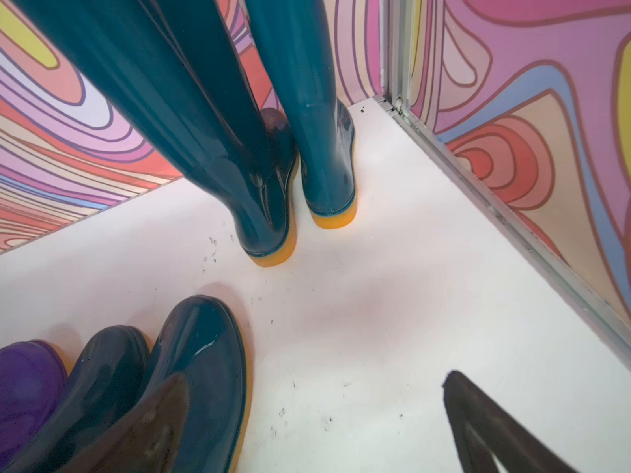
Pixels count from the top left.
(1) Range to the surface at column 191, row 96?
(a) 8 cm
(b) 15 cm
Solution: (b) 15 cm
(2) Could you work out the distance between the surface at column 49, row 384 and the surface at column 9, row 259?
(a) 31 cm
(b) 56 cm
Solution: (a) 31 cm
(3) If you measured from the camera, would the surface at column 121, row 422 or the surface at column 314, row 80 be closer?
(a) the surface at column 314, row 80
(b) the surface at column 121, row 422
Solution: (b) the surface at column 121, row 422
(4) From the camera's point of view, is the surface at column 9, row 259 or the surface at column 375, row 317 farther away?
(a) the surface at column 375, row 317
(b) the surface at column 9, row 259
Solution: (b) the surface at column 9, row 259
(5) I need to know which is nearer the camera, the surface at column 475, row 347 or the surface at column 49, row 384.
(a) the surface at column 49, row 384
(b) the surface at column 475, row 347
Solution: (b) the surface at column 475, row 347
(6) What's the spatial distance between the surface at column 191, row 96 and the surface at column 314, row 80?
(a) 4 cm
(b) 8 cm
(c) 15 cm
Solution: (b) 8 cm
(7) Using depth, how far is the surface at column 121, row 422 from the surface at column 375, row 317?
(a) 40 cm
(b) 21 cm
(c) 75 cm
Solution: (b) 21 cm
